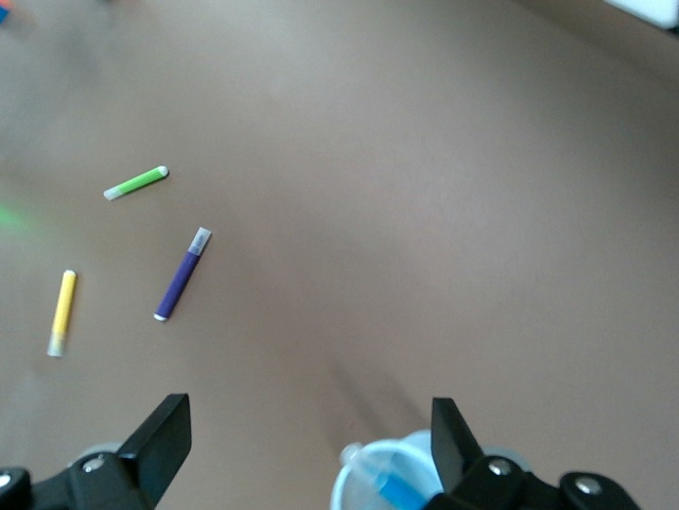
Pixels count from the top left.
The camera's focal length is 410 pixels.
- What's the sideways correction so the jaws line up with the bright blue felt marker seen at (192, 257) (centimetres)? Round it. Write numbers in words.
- left: eighteen centimetres
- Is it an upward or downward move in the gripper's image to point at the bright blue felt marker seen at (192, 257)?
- up
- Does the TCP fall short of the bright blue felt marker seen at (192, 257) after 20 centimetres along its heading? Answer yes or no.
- yes
